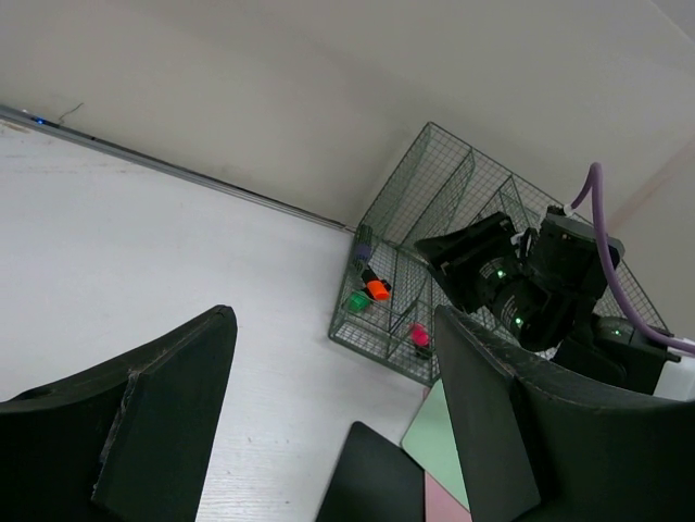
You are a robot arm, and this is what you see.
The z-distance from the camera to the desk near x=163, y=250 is twenty-two inches.
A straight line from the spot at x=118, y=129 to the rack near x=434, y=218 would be twenty-two inches long.
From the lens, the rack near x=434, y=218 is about thirty-three inches away.
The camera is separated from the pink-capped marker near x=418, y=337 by twenty-four inches.
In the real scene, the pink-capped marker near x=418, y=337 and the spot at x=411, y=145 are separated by fourteen inches, point to point.
